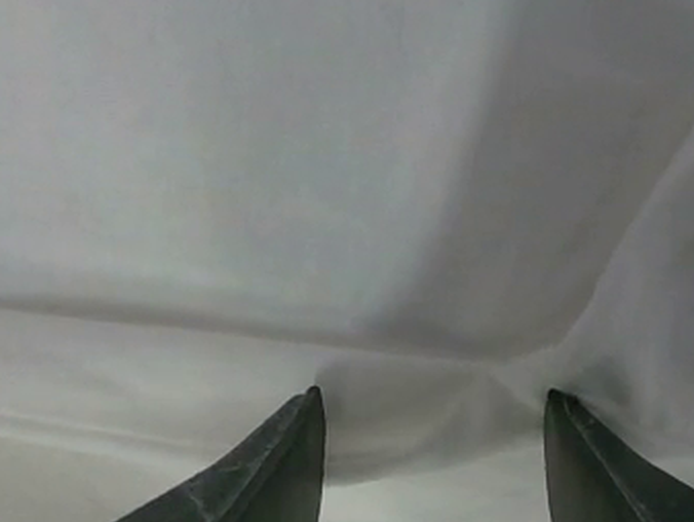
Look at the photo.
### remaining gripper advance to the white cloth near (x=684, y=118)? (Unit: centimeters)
2.1 centimeters

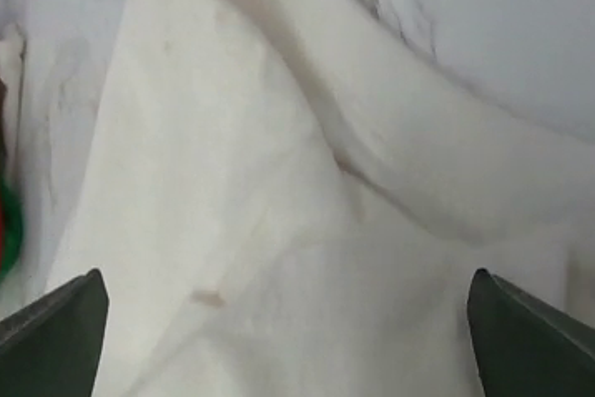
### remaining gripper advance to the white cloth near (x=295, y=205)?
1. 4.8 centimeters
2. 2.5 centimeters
1.

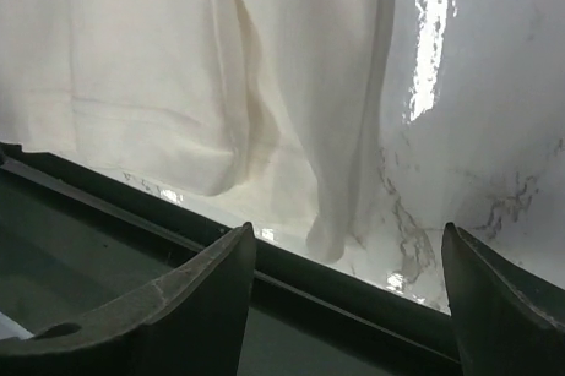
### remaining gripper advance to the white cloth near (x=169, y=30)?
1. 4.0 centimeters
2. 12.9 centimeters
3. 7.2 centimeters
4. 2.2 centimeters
3.

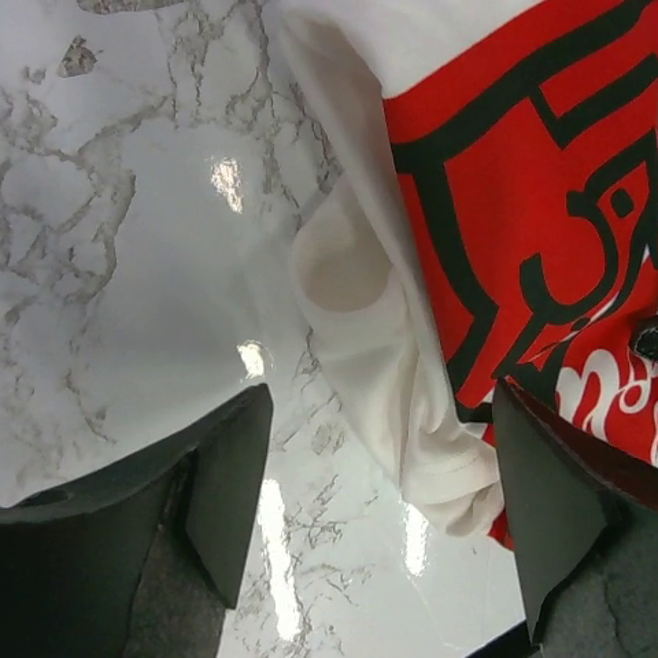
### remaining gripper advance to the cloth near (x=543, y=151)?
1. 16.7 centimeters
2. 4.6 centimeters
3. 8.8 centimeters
2.

